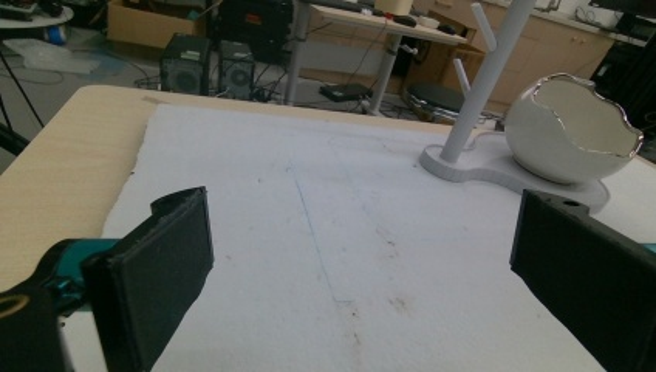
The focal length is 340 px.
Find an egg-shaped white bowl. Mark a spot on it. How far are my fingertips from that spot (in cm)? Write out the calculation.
Where the fingertips would meet: at (359, 204), depth ≈ 11.2 cm
Egg-shaped white bowl: at (548, 143), depth ≈ 35.7 cm
Ahead = object depth - fingertip depth = 35.7 - 11.2 = 24.5 cm
Right of the fingertips ≈ 22.7 cm
Down from the fingertips ≈ -5.1 cm
Total distance = √(ahead² + right² + down²) = √(24.5² + 22.7² + (-5.1)²) = 33.8 cm
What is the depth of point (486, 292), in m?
0.237
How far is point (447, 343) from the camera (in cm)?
19.4
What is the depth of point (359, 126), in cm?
42.8
